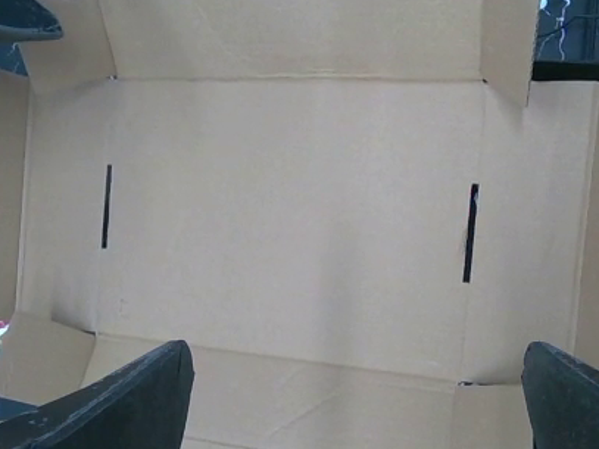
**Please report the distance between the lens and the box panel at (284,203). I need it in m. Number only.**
0.383

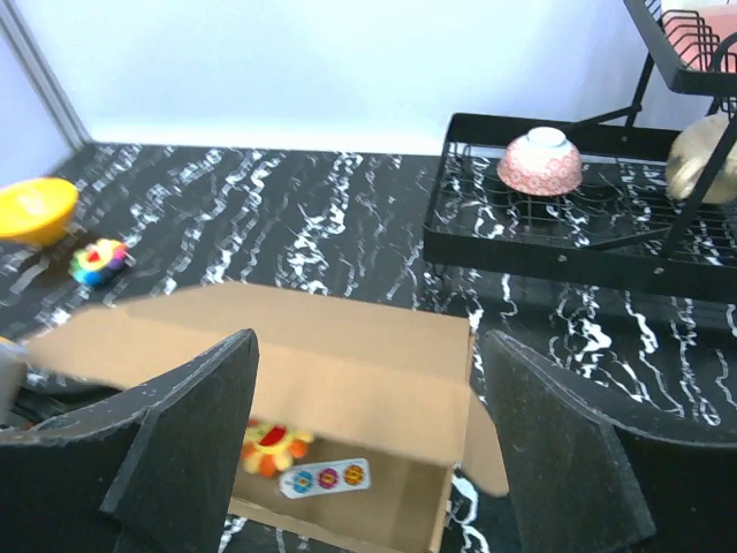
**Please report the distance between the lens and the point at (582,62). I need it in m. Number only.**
0.629

